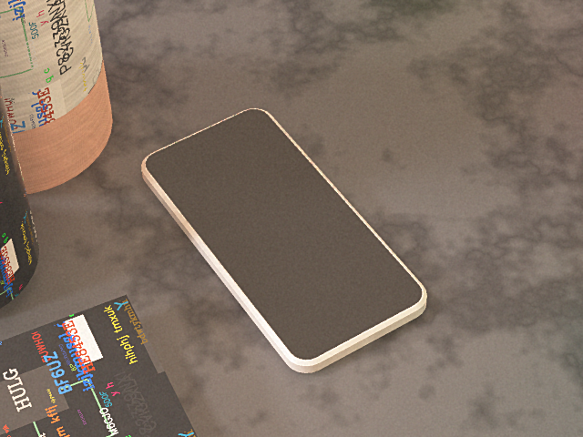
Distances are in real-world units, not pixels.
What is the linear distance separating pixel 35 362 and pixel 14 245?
0.052m

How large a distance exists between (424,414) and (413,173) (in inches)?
5.17

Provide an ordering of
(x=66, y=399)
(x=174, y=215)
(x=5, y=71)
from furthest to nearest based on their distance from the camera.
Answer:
(x=174, y=215) > (x=5, y=71) > (x=66, y=399)

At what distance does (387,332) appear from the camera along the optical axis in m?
0.618

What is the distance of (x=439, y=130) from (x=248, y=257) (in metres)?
0.121

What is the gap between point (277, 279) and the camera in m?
0.630

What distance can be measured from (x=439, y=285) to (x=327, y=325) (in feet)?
0.184

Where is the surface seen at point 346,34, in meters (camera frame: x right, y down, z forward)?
(0.028, -0.093, 0.742)

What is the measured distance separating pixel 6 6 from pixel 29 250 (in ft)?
0.343

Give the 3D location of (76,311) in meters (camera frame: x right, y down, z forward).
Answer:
(-0.092, 0.040, 0.632)

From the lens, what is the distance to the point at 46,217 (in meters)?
0.667

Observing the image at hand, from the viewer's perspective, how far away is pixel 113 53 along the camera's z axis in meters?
0.737

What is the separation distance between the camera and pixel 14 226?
1.990ft

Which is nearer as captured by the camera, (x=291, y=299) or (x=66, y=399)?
(x=66, y=399)

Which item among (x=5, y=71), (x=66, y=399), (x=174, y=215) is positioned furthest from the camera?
(x=174, y=215)

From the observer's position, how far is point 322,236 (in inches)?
25.40

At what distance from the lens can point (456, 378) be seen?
605 millimetres

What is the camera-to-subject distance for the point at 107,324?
0.603 meters

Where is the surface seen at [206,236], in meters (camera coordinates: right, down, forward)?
(-0.037, 0.008, 0.647)

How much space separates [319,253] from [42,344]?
0.411 feet

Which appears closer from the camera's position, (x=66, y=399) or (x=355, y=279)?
(x=66, y=399)

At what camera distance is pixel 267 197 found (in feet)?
2.168

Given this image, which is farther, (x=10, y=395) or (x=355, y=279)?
(x=355, y=279)
